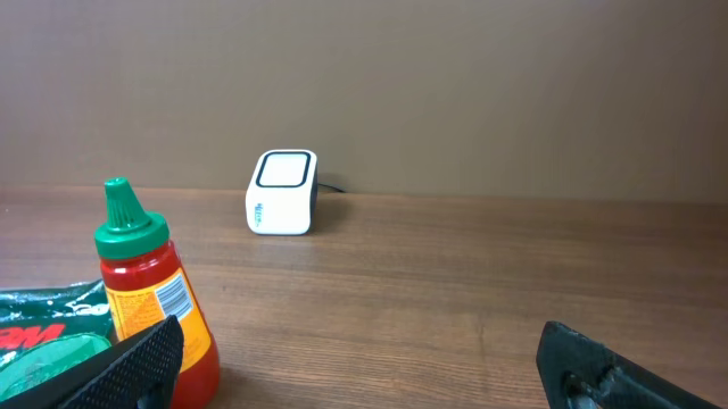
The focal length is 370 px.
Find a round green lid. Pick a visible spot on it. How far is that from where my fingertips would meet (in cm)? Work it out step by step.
Where the fingertips would meet: at (359, 338), depth: about 9.5 cm
Round green lid: at (132, 233), depth: about 22.0 cm
Forward = object depth - fingertip depth = 22.0 - 9.5 = 12.5 cm
Right of the fingertips: about -13.7 cm
Down from the fingertips: about -1.7 cm
Straight-line distance = sqrt(forward^2 + right^2 + down^2) = sqrt(12.5^2 + (-13.7)^2 + (-1.7)^2) = 18.6 cm
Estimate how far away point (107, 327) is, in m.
0.34
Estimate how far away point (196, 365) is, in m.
0.26
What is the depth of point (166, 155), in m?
0.66
